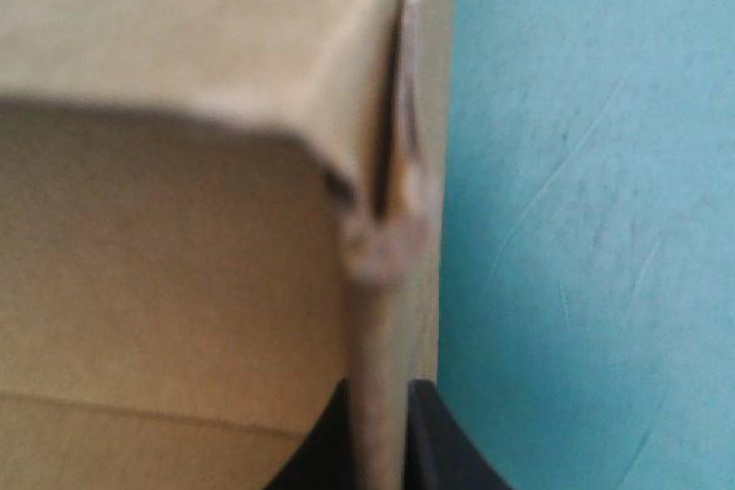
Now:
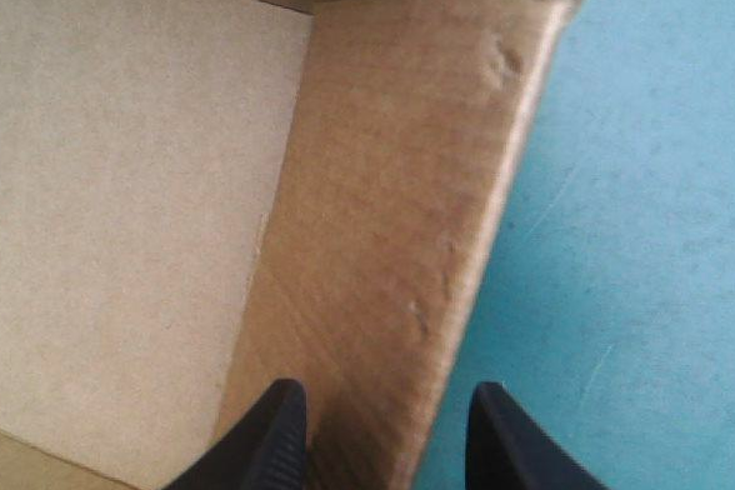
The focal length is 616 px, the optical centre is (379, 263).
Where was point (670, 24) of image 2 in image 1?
out of view
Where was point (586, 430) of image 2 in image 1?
[639, 286]
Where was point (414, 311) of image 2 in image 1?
moved
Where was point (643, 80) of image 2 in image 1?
out of view
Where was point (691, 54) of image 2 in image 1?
out of view
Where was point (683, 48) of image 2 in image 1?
out of view
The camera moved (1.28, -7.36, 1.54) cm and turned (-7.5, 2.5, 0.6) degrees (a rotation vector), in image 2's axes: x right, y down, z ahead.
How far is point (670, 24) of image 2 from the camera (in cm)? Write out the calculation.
In image 1: out of view, so can't triangulate
Depth: about 17.7 cm
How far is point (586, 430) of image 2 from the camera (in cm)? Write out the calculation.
In image 1: (639, 286)
Lens distortion: small
With the camera's turn undone = (639, 286) rotated by (7.5, -2.5, -0.6) degrees = (609, 203)
Parallax in y = 203 - 430 = -227 px
Pixels from centre = 203 - 263 = -60 px
Depth = (focal length * move down - pixels from centre * move ahead) / parallax = (616 * (-7.36) - (-60) * 1.54) / (-227) = (-4533.76 - (-92.4)) / (-227) = -4441.36 / (-227) = 19.6 cm
